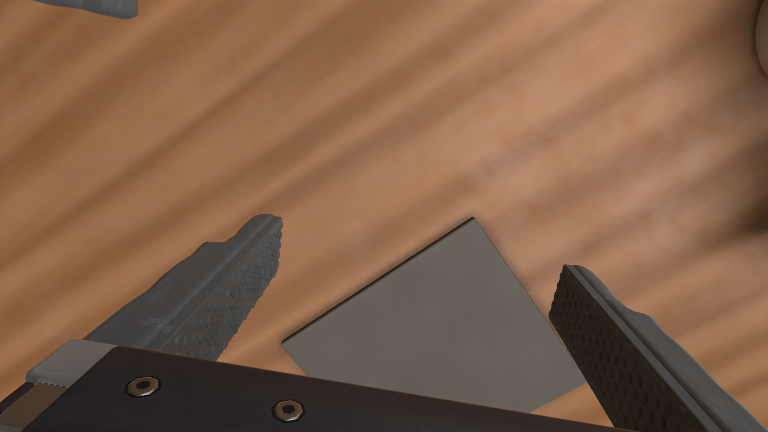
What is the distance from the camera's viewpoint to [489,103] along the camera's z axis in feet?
1.121

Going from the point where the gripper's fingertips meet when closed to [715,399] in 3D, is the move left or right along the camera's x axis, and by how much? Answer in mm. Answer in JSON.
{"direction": "right", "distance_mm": 61}

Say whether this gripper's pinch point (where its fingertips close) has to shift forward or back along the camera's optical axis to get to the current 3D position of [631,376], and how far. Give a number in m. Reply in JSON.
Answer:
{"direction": "back", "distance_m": 0.061}

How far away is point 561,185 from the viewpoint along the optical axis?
0.356 m

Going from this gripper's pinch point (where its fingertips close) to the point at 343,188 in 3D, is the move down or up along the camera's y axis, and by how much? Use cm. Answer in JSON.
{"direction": "up", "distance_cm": 4.2}

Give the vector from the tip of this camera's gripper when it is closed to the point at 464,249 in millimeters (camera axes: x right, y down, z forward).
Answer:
(51, 6, 183)

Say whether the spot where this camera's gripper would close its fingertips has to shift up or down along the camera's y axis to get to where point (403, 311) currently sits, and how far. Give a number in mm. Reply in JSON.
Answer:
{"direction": "down", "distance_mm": 59}

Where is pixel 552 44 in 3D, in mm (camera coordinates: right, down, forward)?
(120, -122, 328)

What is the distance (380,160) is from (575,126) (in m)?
0.148

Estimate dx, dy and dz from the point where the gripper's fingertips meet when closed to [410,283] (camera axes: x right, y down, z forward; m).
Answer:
(0.008, 0.035, 0.193)

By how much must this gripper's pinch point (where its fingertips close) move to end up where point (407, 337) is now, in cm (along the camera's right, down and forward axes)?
(0.6, 8.3, 20.8)

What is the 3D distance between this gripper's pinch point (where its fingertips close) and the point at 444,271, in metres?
0.194

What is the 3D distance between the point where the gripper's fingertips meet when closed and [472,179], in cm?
19.0

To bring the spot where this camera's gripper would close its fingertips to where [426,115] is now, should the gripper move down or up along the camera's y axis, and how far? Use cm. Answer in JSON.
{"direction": "up", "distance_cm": 9.6}

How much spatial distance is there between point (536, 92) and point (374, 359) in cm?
25.4

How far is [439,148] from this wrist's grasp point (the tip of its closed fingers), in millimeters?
186

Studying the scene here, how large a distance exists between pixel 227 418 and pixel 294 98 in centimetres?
31.2

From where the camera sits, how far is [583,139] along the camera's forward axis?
0.346 m

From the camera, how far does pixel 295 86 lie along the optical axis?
1.133 ft

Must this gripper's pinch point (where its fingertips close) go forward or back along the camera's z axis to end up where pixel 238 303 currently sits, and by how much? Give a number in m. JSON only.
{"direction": "back", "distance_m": 0.047}
